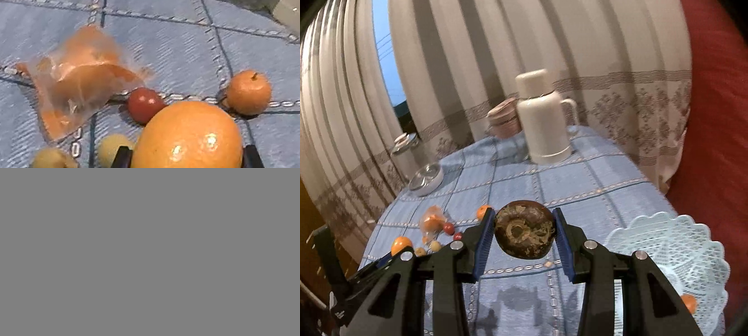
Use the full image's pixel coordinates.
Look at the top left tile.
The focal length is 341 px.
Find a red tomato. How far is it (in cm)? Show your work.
Position in the image: (145, 104)
Edges: (128, 116), (156, 91)
Apparent span = √((156 - 128)² + (116 - 91)²) = 38 px
True span ≈ 2.8 cm
Distance from the camera = focal length × true span / apparent span = 341 × 2.8 / 38 = 25.1 cm
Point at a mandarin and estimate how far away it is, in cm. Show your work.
Position in the image: (249, 91)
Edges: (239, 113), (259, 72)
Apparent span = √((259 - 239)² + (113 - 72)²) = 46 px
True span ≈ 4.0 cm
Distance from the camera = focal length × true span / apparent span = 341 × 4.0 / 46 = 29.7 cm
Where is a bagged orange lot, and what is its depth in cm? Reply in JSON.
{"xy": [80, 76], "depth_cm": 23.2}
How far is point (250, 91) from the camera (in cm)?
28.5
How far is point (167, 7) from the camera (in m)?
0.41
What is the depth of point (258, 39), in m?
0.40
